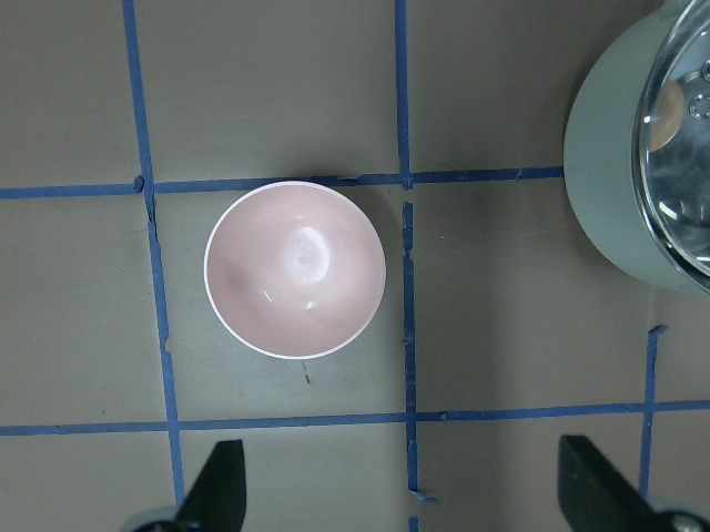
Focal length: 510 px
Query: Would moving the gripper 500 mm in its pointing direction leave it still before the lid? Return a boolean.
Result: False
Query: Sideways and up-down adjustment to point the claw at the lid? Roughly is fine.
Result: Right 235 mm; up 153 mm.
